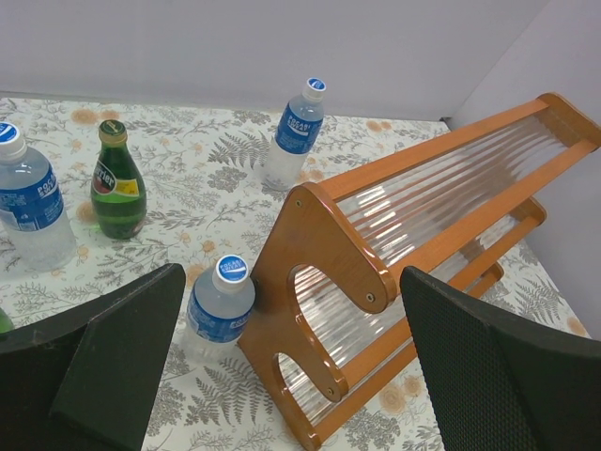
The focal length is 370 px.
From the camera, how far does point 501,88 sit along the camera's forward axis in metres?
0.90

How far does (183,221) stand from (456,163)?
396 mm

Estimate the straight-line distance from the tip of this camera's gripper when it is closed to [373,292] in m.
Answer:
0.12

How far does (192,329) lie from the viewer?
1.291ft

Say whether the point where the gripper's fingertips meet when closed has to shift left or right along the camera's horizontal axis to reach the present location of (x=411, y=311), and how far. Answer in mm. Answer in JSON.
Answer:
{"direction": "right", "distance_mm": 45}

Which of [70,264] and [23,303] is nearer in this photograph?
[23,303]

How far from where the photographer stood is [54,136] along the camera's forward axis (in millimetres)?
586

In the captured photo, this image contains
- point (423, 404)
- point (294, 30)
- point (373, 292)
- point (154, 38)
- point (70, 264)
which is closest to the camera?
point (373, 292)

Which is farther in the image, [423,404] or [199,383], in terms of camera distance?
[423,404]

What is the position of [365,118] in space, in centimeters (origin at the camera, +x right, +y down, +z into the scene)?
(17.6, -26.7, 89.2)

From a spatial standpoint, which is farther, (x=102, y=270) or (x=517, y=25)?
(x=517, y=25)

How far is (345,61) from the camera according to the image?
0.78 m

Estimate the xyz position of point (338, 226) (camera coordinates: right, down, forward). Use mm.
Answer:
(31, -1, 254)

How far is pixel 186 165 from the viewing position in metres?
0.64

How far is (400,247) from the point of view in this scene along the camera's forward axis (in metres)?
0.28

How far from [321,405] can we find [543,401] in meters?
0.46

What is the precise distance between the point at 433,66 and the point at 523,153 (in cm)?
51.0

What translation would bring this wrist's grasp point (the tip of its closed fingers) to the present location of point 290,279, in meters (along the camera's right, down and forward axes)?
(-0.001, 0.028, 0.185)

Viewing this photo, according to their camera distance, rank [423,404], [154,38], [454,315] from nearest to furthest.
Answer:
[454,315]
[423,404]
[154,38]

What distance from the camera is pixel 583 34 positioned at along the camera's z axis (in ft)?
2.42

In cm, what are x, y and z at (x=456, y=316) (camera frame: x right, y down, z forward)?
(4.3, 2.3, 9.7)

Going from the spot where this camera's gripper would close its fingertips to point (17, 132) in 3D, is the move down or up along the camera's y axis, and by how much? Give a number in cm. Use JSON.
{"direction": "up", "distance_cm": 10.6}

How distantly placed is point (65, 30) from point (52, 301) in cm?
42.9

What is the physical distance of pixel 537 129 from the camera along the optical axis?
49.1 cm

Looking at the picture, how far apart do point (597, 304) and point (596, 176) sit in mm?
258

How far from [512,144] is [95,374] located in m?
0.49

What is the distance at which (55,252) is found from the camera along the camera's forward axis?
452mm
